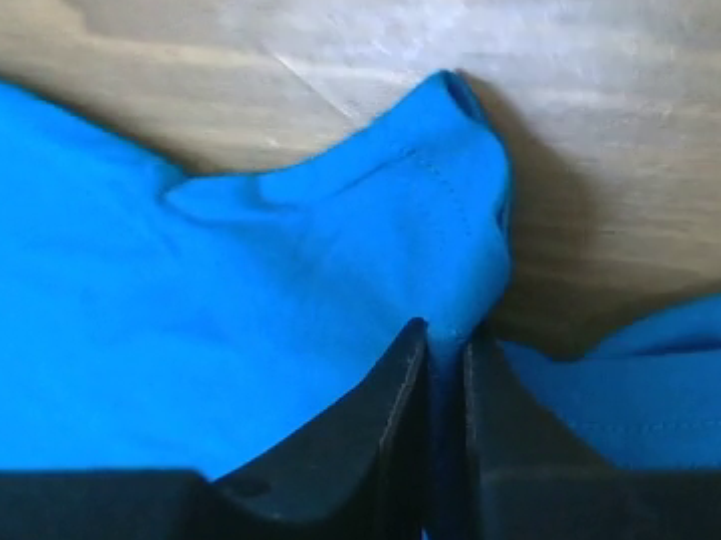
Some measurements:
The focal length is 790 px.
Camera-to-spot at (x=187, y=17) range, in cm? Return JSON.
=> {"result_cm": 19.0}
How far is the spot at (x=513, y=63) from the spot at (x=555, y=63), in cm? Return JSON.
=> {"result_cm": 0.9}
How far is the spot at (x=264, y=352) located from the spot at (x=402, y=466), in cm? Return JSON.
=> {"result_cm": 10.7}
Distance from camera: which is greater, the spot at (x=623, y=23) or the spot at (x=264, y=352)? Return JSON.
=> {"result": "spot at (x=264, y=352)"}
Is it the spot at (x=402, y=466) or the spot at (x=555, y=63) that's farther from the camera? Return JSON.
=> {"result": "spot at (x=555, y=63)"}
Need depth of the spot at (x=535, y=316) from the camera. [cm] Return JSON.
=> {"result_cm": 16.8}
Distance of the spot at (x=513, y=63) from the lens, in cm? Return JSON.
=> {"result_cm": 15.5}
